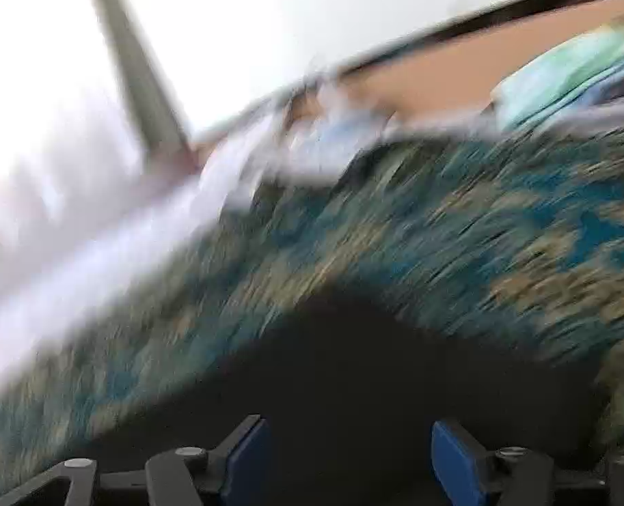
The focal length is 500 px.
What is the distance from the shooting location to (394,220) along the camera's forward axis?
35.6 cm

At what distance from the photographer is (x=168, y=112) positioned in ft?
5.421

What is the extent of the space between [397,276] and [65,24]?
1781mm

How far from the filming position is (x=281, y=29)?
3.406ft

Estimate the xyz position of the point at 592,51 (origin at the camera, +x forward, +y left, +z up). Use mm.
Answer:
(404, -259, 199)

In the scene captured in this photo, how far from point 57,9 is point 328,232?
169.5 centimetres

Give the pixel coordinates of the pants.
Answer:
(394, 375)

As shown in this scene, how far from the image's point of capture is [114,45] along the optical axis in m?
1.636

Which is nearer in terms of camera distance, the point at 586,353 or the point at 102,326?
the point at 586,353

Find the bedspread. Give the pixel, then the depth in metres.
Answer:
[564, 252], 0.216 metres

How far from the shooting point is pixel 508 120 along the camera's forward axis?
1.559 ft

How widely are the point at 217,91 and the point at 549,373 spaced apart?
4.466ft

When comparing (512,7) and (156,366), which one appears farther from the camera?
(512,7)

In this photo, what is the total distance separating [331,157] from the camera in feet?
2.470

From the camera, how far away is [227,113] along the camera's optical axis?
4.561ft

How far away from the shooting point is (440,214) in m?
0.326

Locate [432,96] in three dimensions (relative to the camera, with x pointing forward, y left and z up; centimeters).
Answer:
(82.6, -19.9, 26.9)

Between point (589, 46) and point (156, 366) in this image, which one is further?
point (589, 46)

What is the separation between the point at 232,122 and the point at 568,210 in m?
1.257
